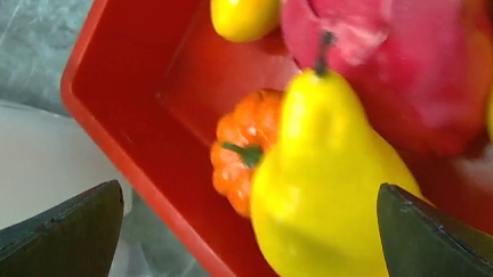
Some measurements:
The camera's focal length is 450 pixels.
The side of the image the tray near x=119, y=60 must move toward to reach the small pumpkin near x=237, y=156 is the right.
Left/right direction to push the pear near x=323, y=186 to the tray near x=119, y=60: left.
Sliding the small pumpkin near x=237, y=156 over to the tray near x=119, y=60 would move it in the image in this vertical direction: up.
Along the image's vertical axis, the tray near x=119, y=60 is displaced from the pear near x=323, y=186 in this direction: up.
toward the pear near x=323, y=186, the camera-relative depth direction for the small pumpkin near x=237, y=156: closer
